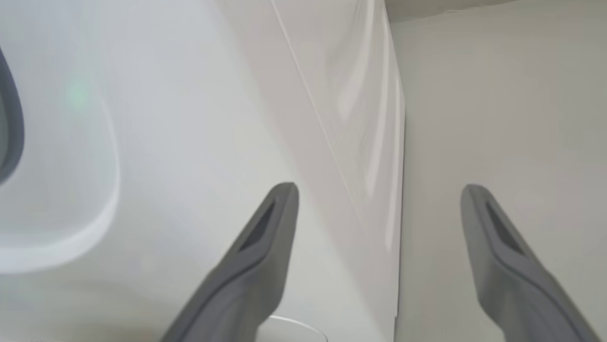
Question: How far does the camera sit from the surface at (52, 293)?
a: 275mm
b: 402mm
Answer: b

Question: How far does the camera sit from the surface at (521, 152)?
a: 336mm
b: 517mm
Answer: b

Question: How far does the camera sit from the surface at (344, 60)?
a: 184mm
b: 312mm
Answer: b

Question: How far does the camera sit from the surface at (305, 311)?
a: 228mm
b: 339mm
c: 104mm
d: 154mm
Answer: b

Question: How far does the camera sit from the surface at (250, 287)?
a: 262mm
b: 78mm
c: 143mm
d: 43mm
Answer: b

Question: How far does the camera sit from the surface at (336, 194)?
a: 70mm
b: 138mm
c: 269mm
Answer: c

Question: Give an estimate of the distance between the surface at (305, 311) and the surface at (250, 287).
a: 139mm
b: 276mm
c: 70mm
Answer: b

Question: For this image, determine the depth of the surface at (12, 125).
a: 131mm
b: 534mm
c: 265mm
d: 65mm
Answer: c

